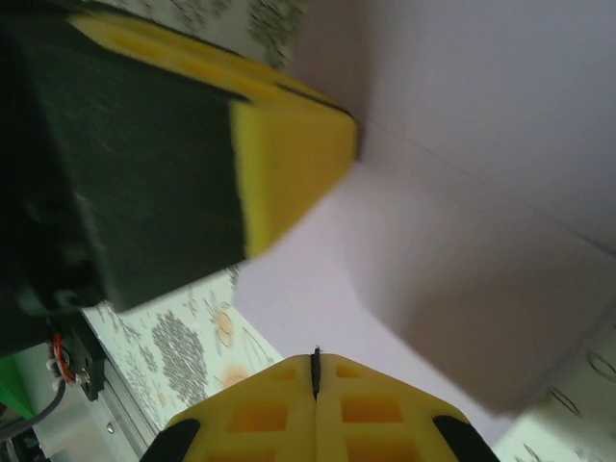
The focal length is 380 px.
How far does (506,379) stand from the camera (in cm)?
8.9

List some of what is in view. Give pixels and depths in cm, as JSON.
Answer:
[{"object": "paper", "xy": [318, 279], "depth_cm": 12.3}]

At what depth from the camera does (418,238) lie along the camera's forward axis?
0.315 feet

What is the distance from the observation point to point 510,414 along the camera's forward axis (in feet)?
0.296

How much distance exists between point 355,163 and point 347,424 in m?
0.066

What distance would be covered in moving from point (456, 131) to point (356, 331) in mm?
66

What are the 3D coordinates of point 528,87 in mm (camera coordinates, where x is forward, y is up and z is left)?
(73, 28, -43)

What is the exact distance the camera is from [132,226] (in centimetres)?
7.3

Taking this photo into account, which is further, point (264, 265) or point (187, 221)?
point (264, 265)

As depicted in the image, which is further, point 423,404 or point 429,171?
point 429,171

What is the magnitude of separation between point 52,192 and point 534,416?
0.377ft

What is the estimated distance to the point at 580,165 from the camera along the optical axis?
70mm

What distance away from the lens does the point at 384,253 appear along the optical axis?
104 mm

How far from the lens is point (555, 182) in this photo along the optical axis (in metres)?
0.073

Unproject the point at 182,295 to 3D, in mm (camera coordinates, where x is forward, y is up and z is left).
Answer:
(189, -32, 65)

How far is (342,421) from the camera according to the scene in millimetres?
62

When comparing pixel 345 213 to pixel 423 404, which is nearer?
pixel 423 404

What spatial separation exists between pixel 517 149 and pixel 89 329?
0.346 m
